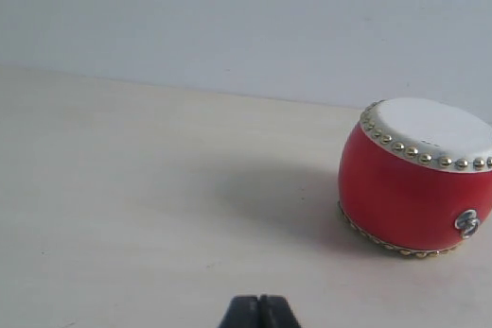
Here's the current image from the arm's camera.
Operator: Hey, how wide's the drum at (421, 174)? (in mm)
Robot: I'd estimate 129 mm.
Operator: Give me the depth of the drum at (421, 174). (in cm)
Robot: The drum at (421, 174) sits about 35.4 cm away.
